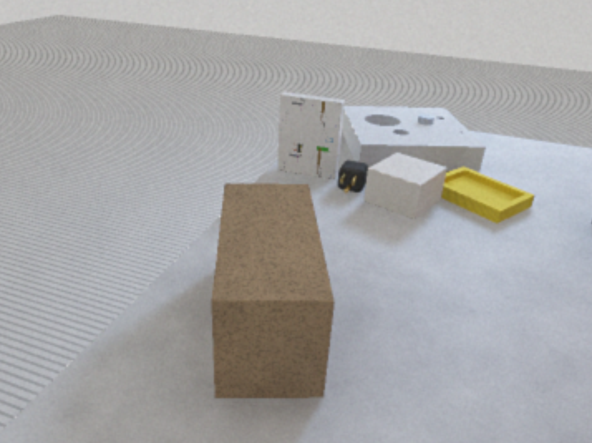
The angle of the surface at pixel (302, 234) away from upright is 90 deg.
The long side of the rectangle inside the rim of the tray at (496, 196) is 76 millimeters.
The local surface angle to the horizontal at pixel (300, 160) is 90 deg.
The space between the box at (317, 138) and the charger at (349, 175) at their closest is 9 millimeters.
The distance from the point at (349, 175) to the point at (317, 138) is 57 millimeters.
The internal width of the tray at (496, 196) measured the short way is 52 millimeters.
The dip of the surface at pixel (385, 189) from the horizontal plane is 90 deg.
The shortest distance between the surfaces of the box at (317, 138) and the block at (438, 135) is 35 millimeters.
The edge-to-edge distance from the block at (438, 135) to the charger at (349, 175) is 40 millimeters.
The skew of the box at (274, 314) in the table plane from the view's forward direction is 6 deg.
